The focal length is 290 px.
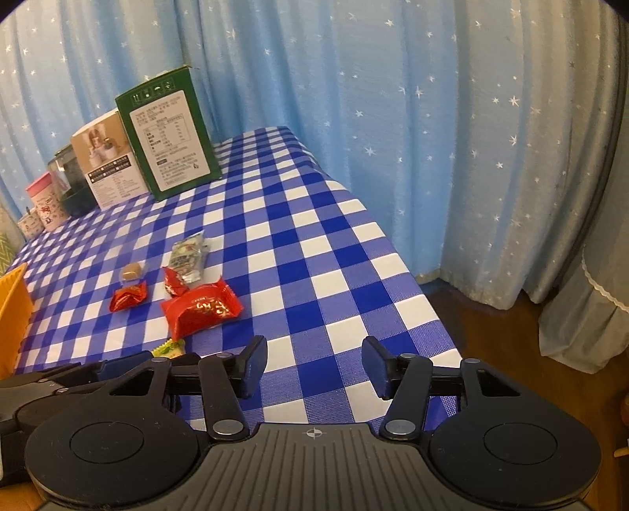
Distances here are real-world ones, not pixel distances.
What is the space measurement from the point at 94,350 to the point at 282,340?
0.206 m

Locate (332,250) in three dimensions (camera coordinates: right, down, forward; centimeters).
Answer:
(1.8, -2.1, 28.6)

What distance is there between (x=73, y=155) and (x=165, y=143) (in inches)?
12.55

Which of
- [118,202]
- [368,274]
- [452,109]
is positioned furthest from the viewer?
[452,109]

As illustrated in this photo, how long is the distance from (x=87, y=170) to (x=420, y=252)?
3.396ft

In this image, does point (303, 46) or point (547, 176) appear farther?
point (547, 176)

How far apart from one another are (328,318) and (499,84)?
748mm

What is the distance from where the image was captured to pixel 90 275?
13.01 inches

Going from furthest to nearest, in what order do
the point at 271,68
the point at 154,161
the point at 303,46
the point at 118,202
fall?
the point at 271,68 > the point at 303,46 > the point at 118,202 > the point at 154,161

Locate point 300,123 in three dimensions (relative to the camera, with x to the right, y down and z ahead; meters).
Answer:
(-0.035, -0.390, 0.702)

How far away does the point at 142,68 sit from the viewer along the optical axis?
0.480m

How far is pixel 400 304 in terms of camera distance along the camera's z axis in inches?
8.84

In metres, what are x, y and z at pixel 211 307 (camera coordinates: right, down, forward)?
(-0.083, 0.028, 0.228)

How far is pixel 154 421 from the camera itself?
5.4 cm

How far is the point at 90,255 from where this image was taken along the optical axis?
369 mm

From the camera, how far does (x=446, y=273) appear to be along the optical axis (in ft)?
3.621

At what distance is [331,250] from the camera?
0.286 m

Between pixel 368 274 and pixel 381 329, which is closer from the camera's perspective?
pixel 381 329

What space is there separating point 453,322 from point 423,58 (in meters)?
0.920

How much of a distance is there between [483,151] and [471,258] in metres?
0.418

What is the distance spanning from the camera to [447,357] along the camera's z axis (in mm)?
183

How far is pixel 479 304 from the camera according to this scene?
1.078m

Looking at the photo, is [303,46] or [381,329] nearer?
[381,329]
